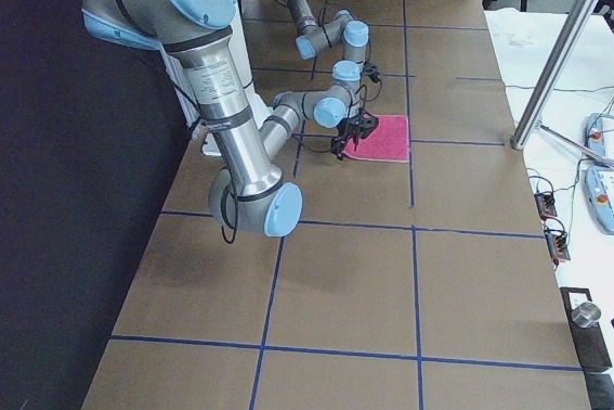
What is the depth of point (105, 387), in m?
0.962
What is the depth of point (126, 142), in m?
1.196
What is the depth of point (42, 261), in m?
0.891
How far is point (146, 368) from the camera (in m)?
0.991
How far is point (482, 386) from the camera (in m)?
0.966
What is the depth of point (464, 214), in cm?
126.9
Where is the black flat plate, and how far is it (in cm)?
(590, 343), 106.6 cm
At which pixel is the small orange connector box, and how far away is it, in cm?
(545, 201), 138.0 cm
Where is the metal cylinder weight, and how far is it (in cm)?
(585, 315), 107.7 cm
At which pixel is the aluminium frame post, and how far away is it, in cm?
(567, 52), 112.3 cm
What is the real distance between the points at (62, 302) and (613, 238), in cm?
165.6
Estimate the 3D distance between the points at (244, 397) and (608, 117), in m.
1.784
